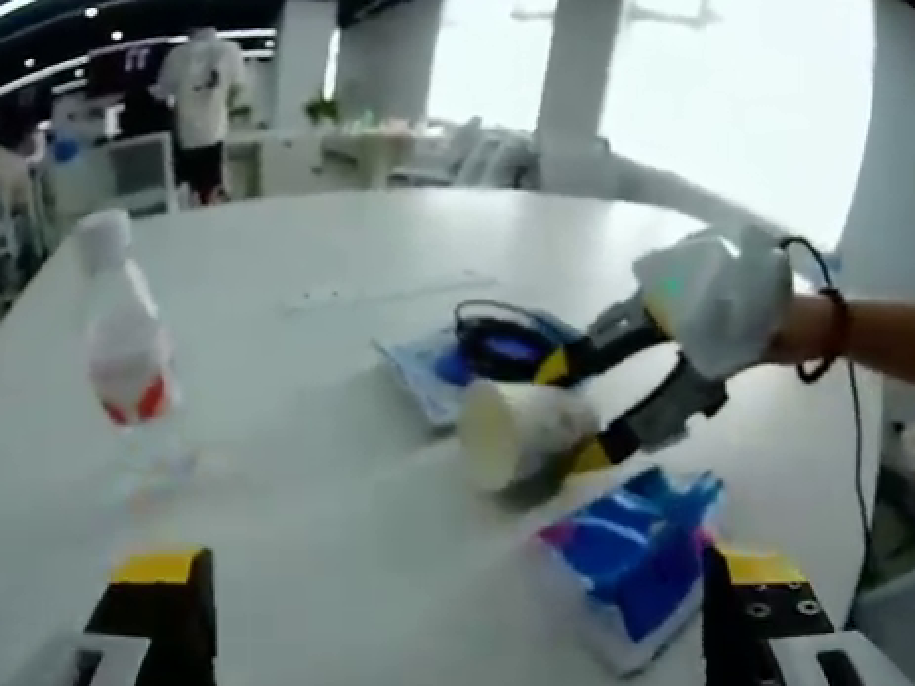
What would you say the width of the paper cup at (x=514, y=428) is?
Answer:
80 millimetres
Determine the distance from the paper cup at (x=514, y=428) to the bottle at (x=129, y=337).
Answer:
About 218 millimetres.
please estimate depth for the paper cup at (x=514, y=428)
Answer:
238 millimetres, roughly.
